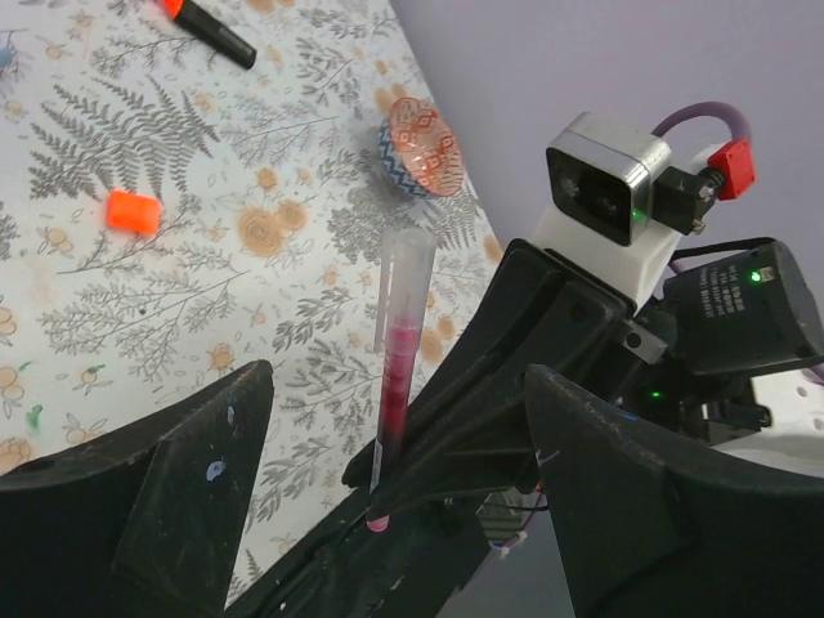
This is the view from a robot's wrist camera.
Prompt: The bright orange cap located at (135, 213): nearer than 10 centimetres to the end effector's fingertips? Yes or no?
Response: No

